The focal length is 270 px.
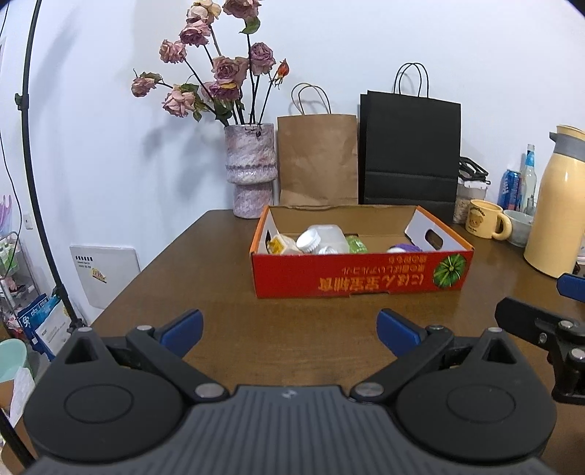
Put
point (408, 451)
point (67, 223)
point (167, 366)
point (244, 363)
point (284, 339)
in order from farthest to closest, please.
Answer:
point (67, 223), point (284, 339), point (244, 363), point (167, 366), point (408, 451)

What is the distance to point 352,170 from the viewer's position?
0.671 metres

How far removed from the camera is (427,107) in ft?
1.794

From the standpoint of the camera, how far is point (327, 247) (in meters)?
0.446

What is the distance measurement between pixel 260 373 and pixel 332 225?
1.079ft

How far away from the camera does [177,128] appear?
28.82 inches

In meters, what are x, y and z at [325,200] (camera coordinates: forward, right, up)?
(0.699, 0.091, 0.113)

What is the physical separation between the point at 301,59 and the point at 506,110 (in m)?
0.667

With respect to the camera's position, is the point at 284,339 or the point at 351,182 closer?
the point at 284,339

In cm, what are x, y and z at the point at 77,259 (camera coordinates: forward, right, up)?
(97.1, -97.7, -7.0)

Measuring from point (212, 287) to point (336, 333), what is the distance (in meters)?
0.206

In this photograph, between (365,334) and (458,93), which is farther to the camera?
(458,93)

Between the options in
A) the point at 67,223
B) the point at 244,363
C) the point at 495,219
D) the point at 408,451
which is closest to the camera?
the point at 408,451

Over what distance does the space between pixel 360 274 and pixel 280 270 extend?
0.108 metres

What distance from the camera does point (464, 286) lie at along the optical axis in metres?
0.384

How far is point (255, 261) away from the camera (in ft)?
1.161

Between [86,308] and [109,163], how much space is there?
81.3 cm

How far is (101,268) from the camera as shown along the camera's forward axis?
3.181ft

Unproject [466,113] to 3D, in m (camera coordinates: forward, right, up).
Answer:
(0.621, 0.525, 0.390)

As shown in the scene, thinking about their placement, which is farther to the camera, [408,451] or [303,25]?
[303,25]

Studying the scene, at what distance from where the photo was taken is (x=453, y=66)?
565 mm

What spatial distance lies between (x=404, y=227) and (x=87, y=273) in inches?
50.04

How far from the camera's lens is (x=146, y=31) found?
0.589m
